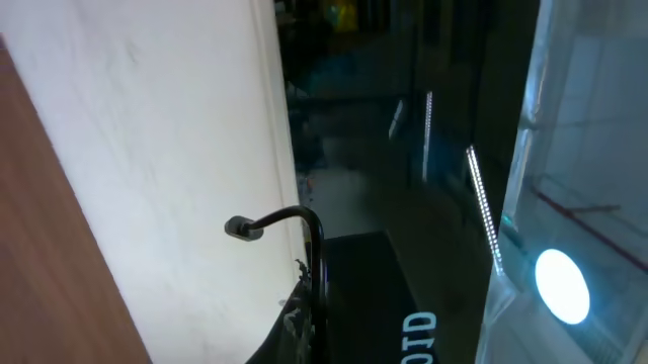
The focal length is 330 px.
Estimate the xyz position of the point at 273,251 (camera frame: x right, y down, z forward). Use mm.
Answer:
(-101, 136, 653)

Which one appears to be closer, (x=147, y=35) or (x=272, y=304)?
(x=147, y=35)

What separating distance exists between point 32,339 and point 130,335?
24.3 centimetres

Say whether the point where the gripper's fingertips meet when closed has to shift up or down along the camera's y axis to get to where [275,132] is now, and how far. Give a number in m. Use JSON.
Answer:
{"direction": "up", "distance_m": 0.118}

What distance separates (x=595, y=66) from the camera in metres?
0.90

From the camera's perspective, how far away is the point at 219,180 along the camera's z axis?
1.905ft

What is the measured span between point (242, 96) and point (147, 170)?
0.21 metres

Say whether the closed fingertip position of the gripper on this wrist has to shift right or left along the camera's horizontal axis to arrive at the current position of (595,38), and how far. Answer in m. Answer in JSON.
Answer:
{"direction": "right", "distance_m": 0.725}

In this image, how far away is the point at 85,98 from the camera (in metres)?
0.51

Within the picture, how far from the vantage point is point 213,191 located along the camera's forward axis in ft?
1.93

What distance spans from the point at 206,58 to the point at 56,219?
359mm

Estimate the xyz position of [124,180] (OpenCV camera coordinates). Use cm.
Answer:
(-34.9, -0.4, 56.8)

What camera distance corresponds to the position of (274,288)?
27.31 inches

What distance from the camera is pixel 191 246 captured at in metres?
0.64

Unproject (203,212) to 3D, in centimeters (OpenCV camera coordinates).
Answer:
(-22.4, 5.5, 60.6)

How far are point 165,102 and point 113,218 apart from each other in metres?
0.25

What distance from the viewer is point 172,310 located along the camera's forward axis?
0.70m

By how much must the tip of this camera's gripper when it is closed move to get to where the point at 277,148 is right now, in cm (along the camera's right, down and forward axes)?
(-7.9, -9.3, 46.8)

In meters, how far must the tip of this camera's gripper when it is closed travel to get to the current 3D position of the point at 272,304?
0.67

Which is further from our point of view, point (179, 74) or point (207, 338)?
point (207, 338)

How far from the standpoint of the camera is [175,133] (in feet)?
1.77

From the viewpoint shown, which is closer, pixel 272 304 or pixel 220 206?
pixel 220 206

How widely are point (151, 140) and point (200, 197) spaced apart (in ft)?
0.42

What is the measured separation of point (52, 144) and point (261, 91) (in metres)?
0.36

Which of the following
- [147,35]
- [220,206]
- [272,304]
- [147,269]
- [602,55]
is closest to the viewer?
[147,35]

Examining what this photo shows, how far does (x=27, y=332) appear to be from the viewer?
46.1 centimetres

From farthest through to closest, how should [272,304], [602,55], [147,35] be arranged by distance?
1. [602,55]
2. [272,304]
3. [147,35]
